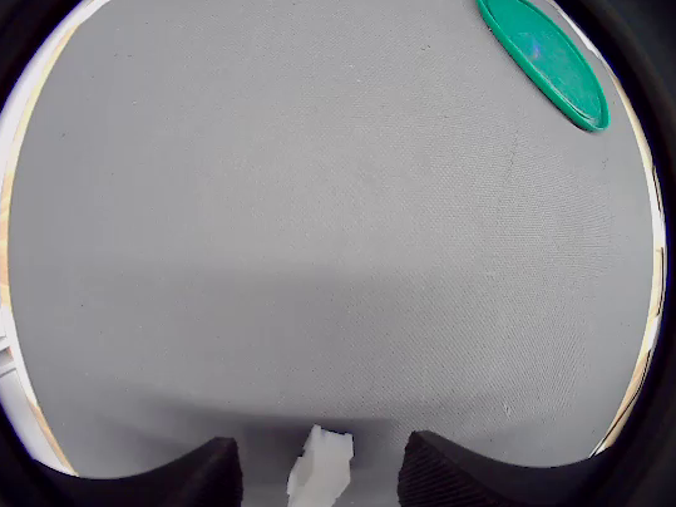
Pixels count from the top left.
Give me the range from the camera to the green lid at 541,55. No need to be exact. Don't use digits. eight centimetres
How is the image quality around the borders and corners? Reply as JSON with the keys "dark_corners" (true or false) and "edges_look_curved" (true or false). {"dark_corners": true, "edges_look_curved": true}
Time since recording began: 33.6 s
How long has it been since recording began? 33.6 seconds
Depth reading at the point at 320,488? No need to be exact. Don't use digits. seven centimetres
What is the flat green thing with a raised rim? It looks like a green plastic lid or shallow dish, partly cut off by the edge of the view.
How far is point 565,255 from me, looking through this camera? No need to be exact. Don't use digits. nine centimetres
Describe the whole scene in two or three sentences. A wrist or gripper camera looks down at a mostly empty grey surface with pale edges at the left and right. A green, rimmed object is partly visible at the top right. At the bottom, a small white piece sits between two dark gripper fingers.
